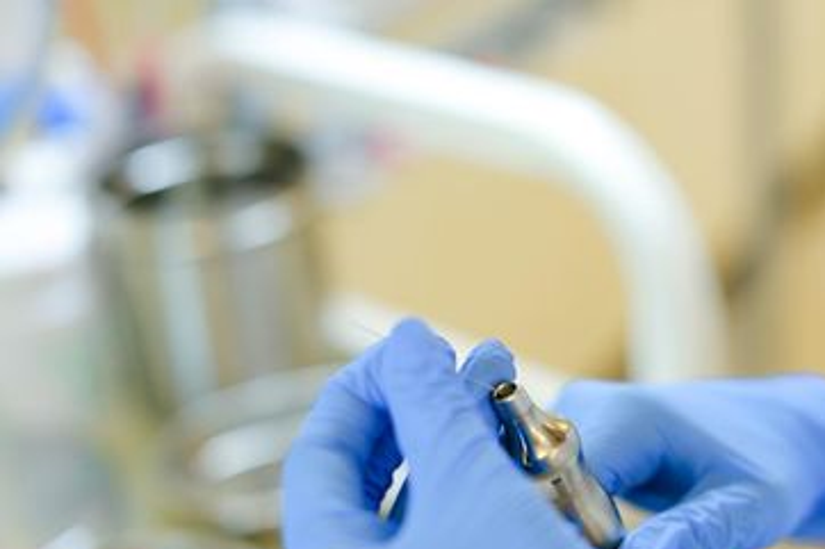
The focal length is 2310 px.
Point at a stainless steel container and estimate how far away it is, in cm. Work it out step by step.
Pixel: (210, 263)
Edge pixels: (206, 135), (217, 388)
Apparent span = √((217 − 206)² + (388 − 135)²) = 253 px
Physical span ≈ 12.2 cm
Depth = focal length × physical span ÷ apparent span = 2310 × 12.2 ÷ 253 = 111.4 cm
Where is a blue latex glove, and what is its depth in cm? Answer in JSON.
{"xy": [723, 465], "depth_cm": 82.4}
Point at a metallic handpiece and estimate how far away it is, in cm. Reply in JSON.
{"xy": [577, 493], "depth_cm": 71.0}
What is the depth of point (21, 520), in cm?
101.6
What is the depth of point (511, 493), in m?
0.69
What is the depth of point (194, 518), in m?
1.05
